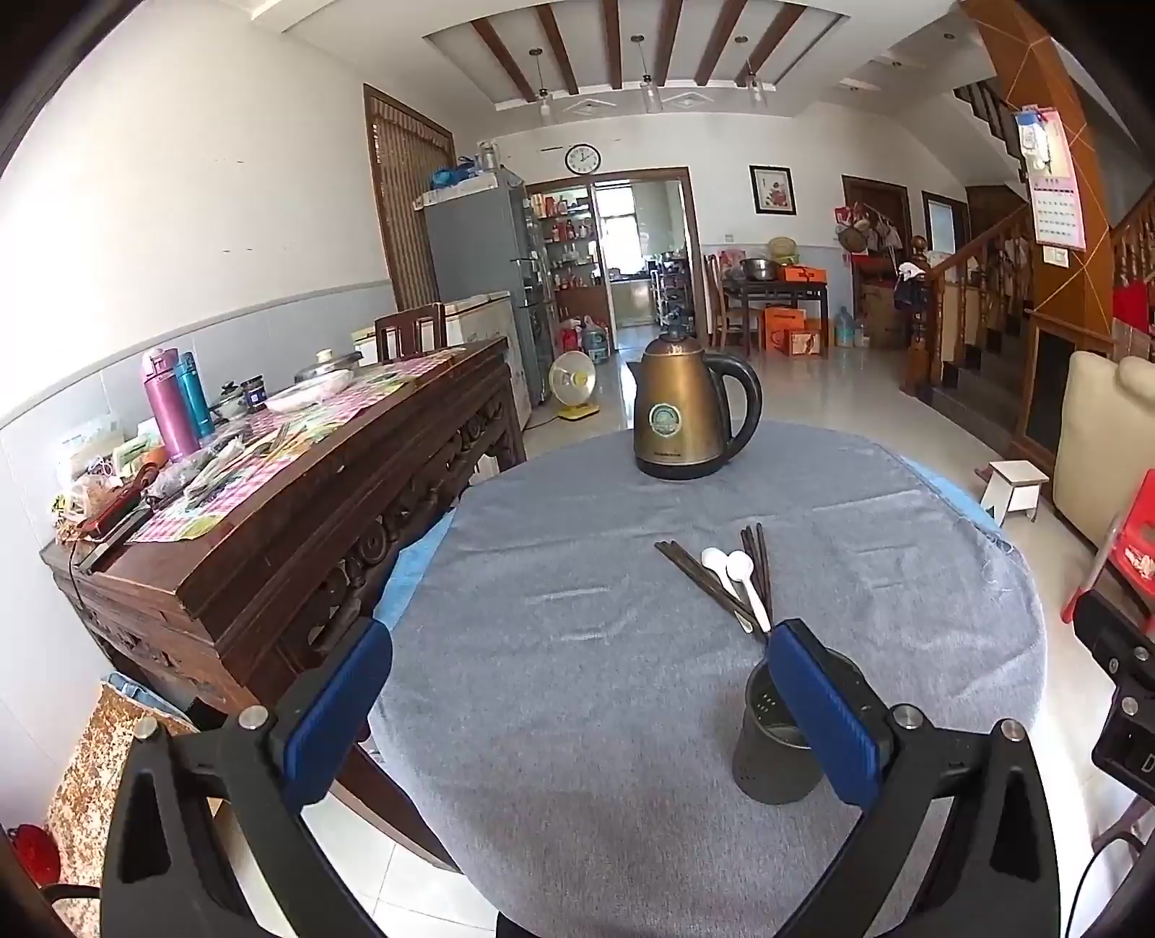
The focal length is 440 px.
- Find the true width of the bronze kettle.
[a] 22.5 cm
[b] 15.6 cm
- a
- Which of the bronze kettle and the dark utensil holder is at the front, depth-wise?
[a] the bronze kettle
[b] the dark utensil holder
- b
